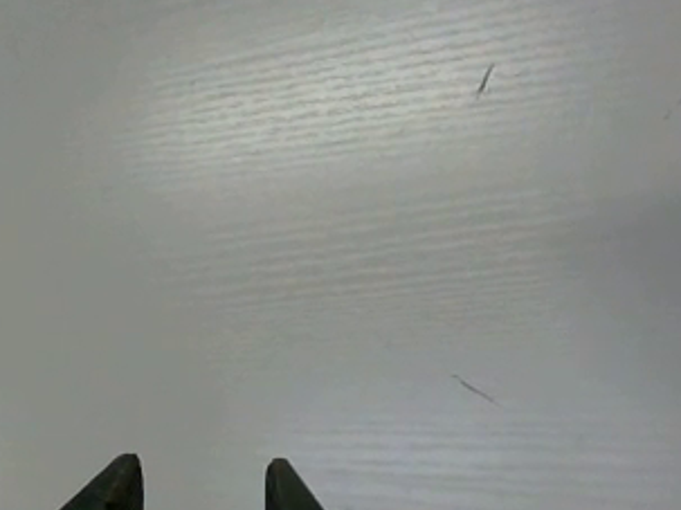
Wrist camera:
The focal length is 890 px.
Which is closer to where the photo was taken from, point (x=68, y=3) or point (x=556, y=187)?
point (x=556, y=187)
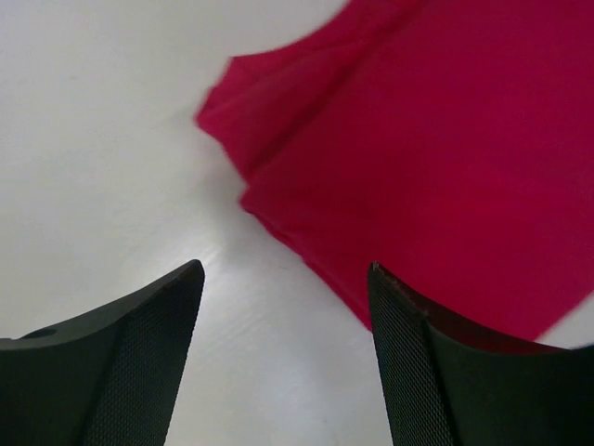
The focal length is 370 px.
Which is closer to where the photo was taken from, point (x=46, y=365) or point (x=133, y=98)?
point (x=46, y=365)
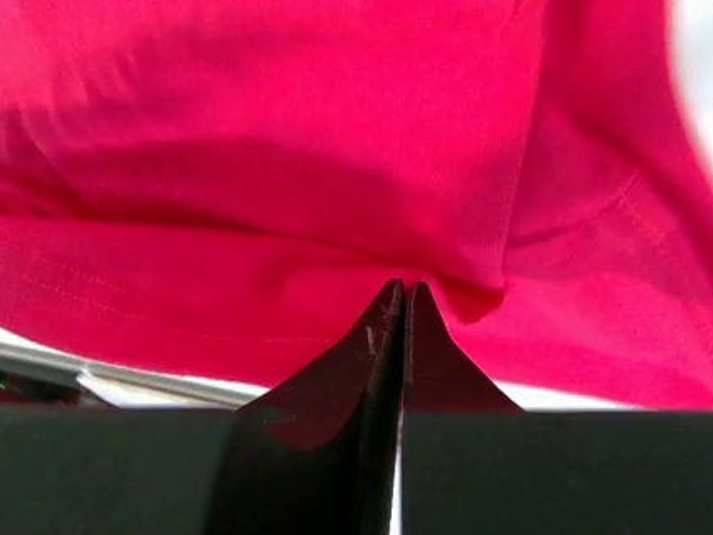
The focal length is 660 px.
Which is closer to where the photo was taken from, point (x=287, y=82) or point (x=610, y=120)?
point (x=610, y=120)
